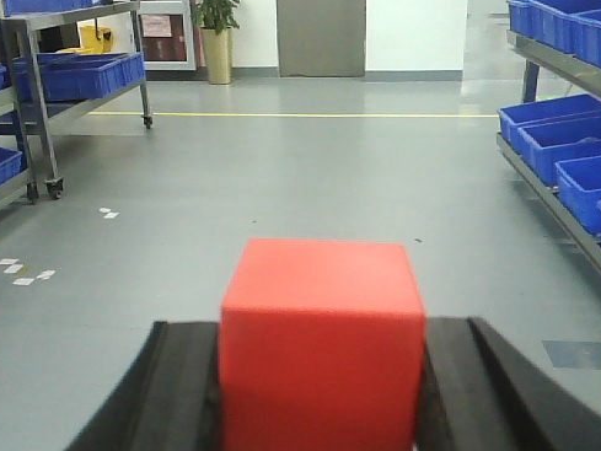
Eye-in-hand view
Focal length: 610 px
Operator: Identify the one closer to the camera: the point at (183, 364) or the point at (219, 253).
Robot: the point at (183, 364)
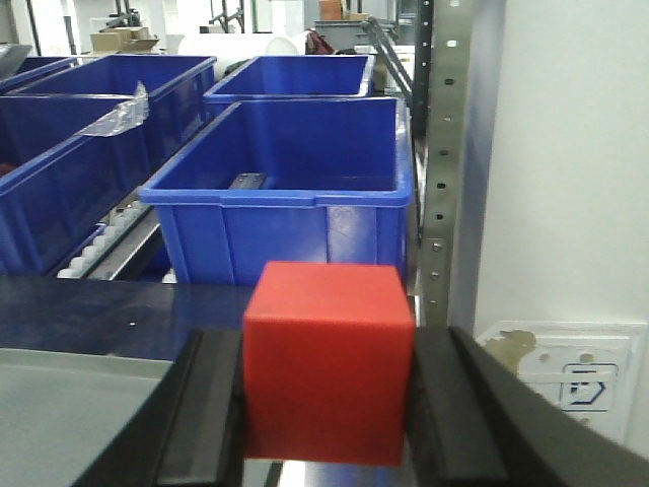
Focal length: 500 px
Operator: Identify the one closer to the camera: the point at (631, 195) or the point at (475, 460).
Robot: the point at (475, 460)
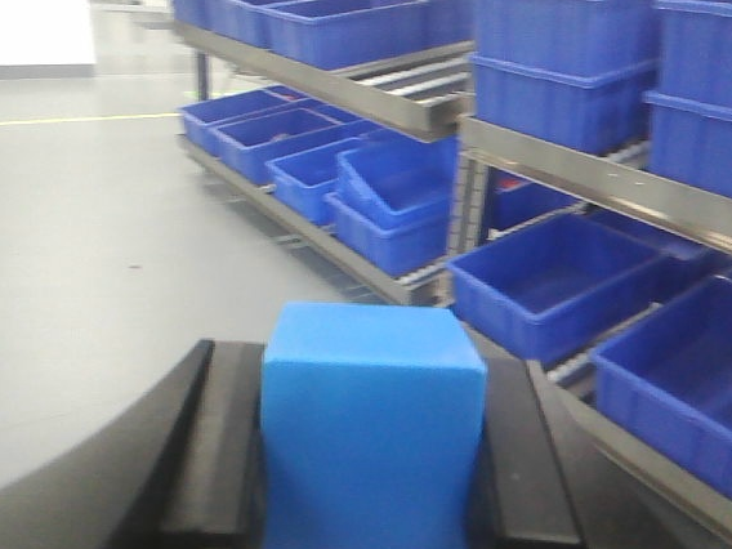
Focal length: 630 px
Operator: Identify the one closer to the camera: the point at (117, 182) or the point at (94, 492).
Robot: the point at (94, 492)
